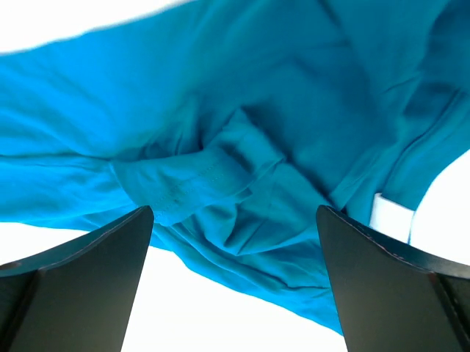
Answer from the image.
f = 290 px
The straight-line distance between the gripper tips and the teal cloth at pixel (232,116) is 2.2 in.
